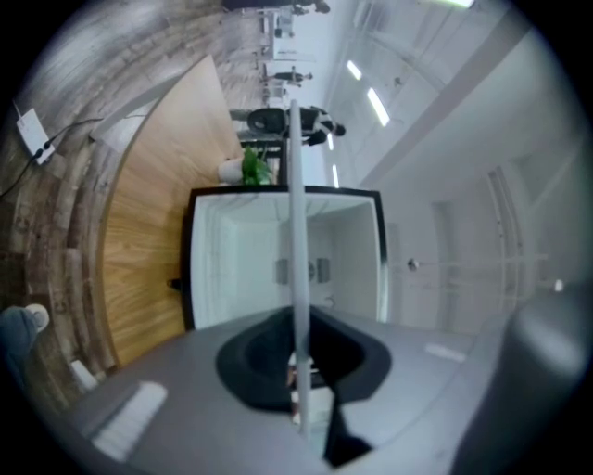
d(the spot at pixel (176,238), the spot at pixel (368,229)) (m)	0.446
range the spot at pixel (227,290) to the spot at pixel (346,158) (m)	4.432
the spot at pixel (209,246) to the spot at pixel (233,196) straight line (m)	0.141
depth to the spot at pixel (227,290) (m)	0.384
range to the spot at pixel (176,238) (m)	0.257
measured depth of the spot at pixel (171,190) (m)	0.235
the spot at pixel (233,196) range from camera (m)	0.275
